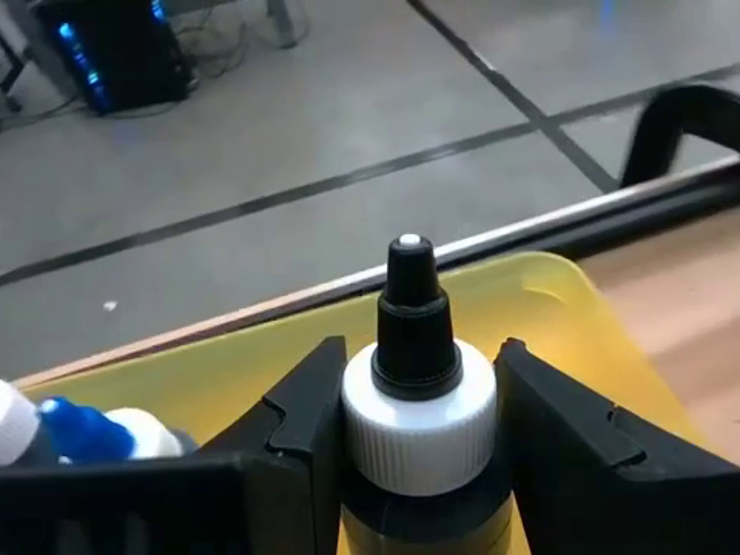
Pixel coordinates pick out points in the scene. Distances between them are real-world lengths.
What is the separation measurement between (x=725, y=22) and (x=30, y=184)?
3.192 metres

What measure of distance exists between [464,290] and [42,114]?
3.033 metres

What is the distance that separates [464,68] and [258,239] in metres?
1.324

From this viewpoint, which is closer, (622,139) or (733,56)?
(622,139)

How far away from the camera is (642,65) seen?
211.0 centimetres

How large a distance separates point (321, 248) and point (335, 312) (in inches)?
55.21

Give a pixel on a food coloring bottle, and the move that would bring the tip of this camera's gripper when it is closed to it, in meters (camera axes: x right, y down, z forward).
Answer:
(418, 403), offset (-0.007, 0.000, -0.028)

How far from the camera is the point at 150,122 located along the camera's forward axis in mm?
2352

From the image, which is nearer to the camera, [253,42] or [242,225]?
[242,225]

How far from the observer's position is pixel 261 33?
9.522ft

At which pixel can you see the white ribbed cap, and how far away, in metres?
(418, 440), 0.078 metres

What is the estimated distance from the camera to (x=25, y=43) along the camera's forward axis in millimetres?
2807

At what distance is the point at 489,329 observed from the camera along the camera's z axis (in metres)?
0.223

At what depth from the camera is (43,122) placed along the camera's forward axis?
2.517m

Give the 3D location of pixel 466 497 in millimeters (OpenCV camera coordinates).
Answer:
(16, 37, 83)

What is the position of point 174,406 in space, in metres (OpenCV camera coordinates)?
(-0.085, 0.056, 0.220)

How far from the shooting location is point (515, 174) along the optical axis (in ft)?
5.625

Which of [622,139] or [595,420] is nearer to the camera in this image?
[595,420]

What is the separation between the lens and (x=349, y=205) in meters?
1.727
